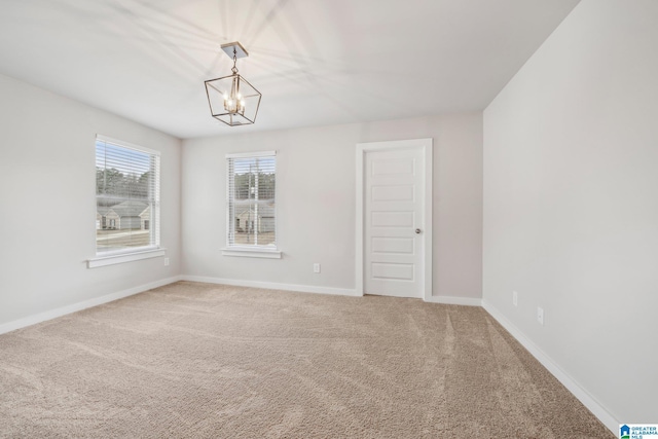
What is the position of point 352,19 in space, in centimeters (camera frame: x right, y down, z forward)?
(16, -136, 186)

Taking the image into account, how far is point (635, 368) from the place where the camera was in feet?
4.36

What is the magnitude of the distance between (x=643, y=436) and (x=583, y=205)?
1171 mm

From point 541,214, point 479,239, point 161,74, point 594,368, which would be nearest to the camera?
point 594,368

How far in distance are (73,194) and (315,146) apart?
3047 millimetres

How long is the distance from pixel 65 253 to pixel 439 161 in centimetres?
467

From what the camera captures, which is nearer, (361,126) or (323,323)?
(323,323)

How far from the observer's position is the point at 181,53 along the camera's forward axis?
227cm

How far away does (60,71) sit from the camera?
8.41 ft

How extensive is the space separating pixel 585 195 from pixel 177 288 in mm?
4866

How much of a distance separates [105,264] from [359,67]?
154 inches

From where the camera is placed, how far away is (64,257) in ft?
10.3

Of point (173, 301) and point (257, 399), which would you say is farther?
point (173, 301)

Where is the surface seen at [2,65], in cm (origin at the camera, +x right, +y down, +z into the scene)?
(-293, -138, 246)

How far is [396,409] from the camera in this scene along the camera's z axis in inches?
64.4

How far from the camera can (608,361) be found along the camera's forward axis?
150cm

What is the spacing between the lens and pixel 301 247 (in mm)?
4199

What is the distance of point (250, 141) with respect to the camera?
175 inches

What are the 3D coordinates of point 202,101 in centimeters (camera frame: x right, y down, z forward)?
(-149, -139, 321)

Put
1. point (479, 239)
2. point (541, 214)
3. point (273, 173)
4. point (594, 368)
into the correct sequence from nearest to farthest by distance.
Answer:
point (594, 368) → point (541, 214) → point (479, 239) → point (273, 173)

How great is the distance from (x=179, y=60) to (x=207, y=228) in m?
2.88

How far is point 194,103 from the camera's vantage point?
3.27 metres

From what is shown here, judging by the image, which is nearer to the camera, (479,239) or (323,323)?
(323,323)
